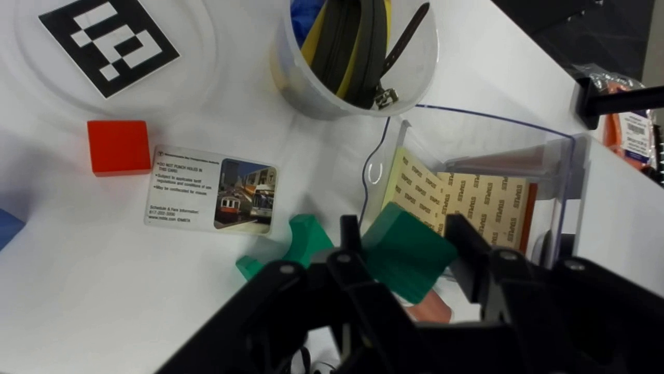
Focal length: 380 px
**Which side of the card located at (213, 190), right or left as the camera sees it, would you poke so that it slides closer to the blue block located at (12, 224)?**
right

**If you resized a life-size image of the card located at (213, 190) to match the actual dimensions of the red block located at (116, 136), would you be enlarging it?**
no

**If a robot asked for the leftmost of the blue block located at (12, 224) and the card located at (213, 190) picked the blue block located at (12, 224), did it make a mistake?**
no

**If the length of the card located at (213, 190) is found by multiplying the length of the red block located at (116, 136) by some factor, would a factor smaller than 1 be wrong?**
yes

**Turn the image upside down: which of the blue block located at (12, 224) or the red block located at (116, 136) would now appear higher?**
the blue block

